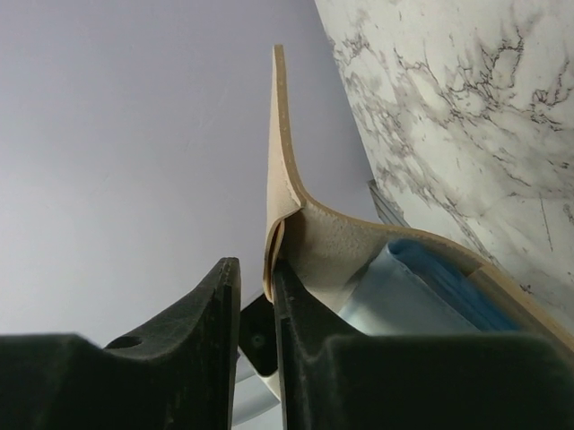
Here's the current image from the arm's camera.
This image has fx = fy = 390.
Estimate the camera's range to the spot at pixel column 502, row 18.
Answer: 160 mm
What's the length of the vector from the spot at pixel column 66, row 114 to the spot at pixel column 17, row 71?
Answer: 86 mm
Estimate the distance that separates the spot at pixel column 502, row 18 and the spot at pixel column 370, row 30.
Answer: 184 mm
